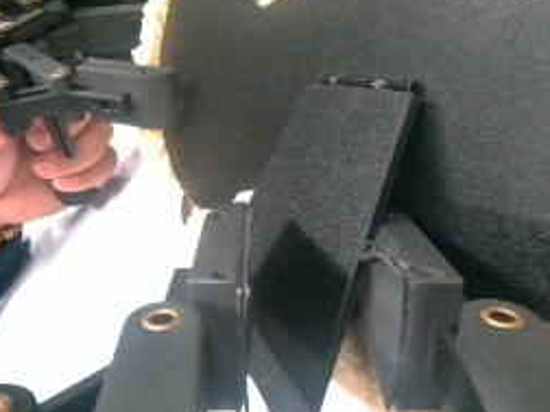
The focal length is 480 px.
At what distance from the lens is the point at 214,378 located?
0.07 metres

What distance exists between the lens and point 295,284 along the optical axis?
9.7 centimetres

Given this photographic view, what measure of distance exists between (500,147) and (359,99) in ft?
0.12

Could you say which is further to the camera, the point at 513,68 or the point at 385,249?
the point at 513,68

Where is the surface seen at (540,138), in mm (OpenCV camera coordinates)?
(59, -15, 107)

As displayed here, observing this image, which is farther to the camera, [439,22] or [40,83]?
[40,83]

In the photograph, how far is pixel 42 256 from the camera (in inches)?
12.20

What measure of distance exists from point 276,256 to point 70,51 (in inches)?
7.23

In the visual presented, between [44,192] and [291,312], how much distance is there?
225mm

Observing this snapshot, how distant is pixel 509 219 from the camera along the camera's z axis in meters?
0.11

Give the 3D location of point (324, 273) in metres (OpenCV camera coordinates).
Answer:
(0.010, 0.013, 0.093)

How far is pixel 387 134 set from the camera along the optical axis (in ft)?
0.32

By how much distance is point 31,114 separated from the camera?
0.625ft

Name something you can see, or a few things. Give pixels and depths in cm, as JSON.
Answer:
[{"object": "black strap", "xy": [332, 190], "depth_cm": 9.9}]

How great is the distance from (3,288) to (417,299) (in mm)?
324

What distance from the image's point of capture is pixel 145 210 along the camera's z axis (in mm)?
257

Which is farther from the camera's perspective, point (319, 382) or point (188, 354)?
point (319, 382)

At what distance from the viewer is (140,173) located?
0.28 meters
